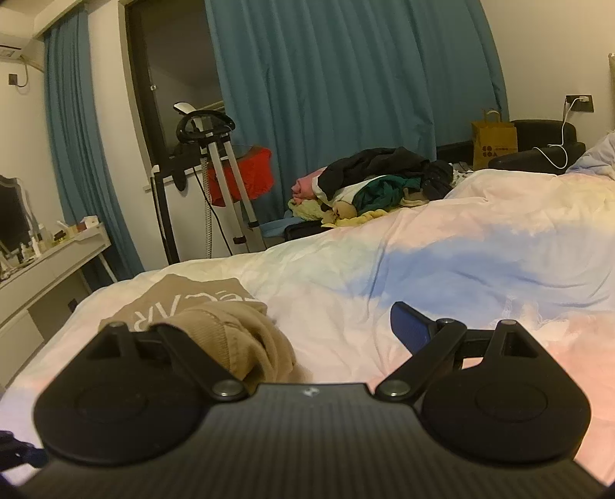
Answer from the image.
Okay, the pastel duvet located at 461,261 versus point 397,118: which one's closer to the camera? pastel duvet located at 461,261
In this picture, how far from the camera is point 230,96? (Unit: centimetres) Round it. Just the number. 132
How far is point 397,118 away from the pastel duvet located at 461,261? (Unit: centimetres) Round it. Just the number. 118
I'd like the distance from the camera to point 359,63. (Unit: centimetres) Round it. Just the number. 127
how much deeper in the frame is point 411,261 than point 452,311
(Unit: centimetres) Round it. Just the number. 11
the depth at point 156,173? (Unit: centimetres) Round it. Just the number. 114
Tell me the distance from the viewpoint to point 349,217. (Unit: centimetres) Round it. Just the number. 115
